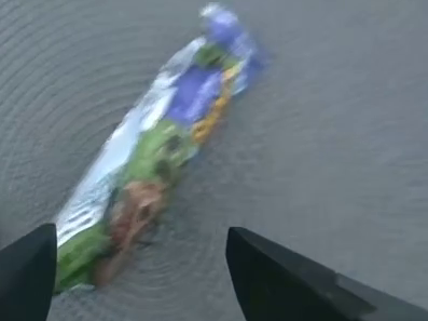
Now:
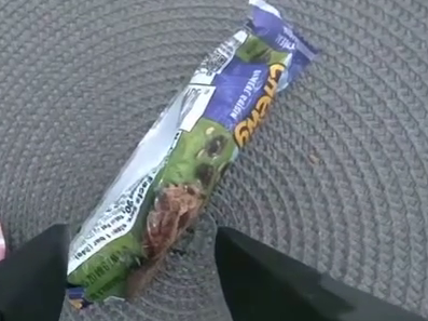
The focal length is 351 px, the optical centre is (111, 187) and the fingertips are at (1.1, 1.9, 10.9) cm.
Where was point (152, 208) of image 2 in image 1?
[115, 202]
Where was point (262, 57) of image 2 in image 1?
[217, 63]
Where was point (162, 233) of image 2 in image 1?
[124, 225]
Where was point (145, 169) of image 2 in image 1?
[110, 166]
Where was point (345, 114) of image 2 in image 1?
[299, 114]
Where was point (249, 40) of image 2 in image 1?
[205, 47]
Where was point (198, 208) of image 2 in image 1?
[159, 201]
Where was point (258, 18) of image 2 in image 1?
[214, 27]
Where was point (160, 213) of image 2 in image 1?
[122, 207]
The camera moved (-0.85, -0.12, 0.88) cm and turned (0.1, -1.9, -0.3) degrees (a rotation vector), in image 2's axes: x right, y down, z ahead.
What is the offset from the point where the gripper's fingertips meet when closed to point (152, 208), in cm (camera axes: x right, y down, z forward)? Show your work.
Match in image 1: (115, 202)
Lens distortion: small
Without the rotation = (115, 202) rotated by (-0.1, 1.9, 0.3) degrees = (127, 203)
Parallax in x = 127 - 152 = -25 px
Pixels from centre = 127 - 111 = 16 px
Depth = (focal length * move right - pixels from centre * move ahead) / parallax = (351 * (-0.85) - 16 * 0.88) / (-25) = (-298.35 - 14.08) / (-25) = -312.43 / (-25) = 12.5 cm
Right of the camera = (x - centre x) * depth / focal length = (152 - 111) * 12.5 / 351 = 1.5 cm
Down from the camera = (y - centre y) * depth / focal length = (208 - 187) * 12.5 / 351 = 0.7 cm
Offset = (right, down, depth) - fingertips = (1.5, 0.7, 12.5) - (1.1, 1.9, 10.9) = (0.4, -1.2, 1.6) cm
Between the fingers? no
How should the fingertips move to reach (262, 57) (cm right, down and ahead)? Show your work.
Match in image 1: (217, 63)
Lens distortion: small
Without the rotation = (217, 63) rotated by (-0.1, 1.9, 0.3) degrees = (230, 63)
Parallax in x = 230 - 262 = -32 px
Pixels from centre = 230 - 111 = 119 px
Depth = (focal length * move right - pixels from centre * move ahead) / parallax = (351 * (-0.85) - 119 * 0.88) / (-32) = (-298.35 - 104.72) / (-32) = -403.07 / (-32) = 12.6 cm
Right of the camera = (x - centre x) * depth / focal length = (262 - 111) * 12.6 / 351 = 5.4 cm
Down from the camera = (y - centre y) * depth / focal length = (57 - 187) * 12.6 / 351 = -4.7 cm
Offset = (right, down, depth) - fingertips = (5.4, -4.7, 12.6) - (1.1, 1.9, 10.9) = (4.3, -6.6, 1.7) cm
Between the fingers? no
